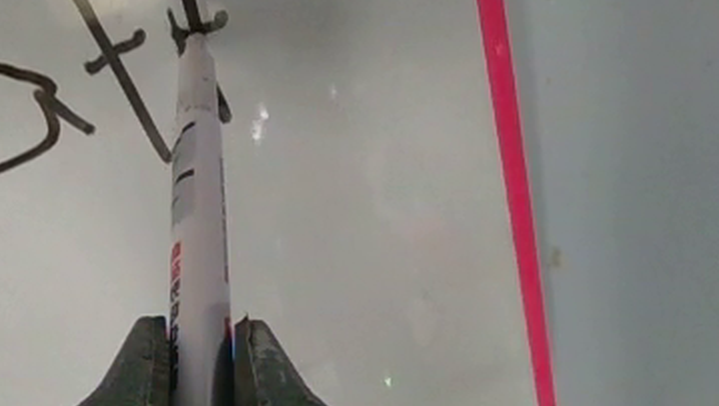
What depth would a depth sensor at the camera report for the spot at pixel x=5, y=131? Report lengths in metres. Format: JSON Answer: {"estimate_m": 0.20}
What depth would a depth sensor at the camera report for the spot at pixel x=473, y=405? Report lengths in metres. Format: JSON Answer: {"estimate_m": 0.30}
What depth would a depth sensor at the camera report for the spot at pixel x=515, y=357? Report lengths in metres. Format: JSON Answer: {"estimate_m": 0.28}
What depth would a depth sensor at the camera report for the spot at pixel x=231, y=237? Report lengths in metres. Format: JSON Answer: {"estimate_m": 0.23}
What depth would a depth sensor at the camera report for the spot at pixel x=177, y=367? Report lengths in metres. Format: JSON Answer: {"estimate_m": 0.13}
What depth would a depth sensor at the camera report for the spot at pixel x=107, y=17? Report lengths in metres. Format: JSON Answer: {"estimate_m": 0.18}
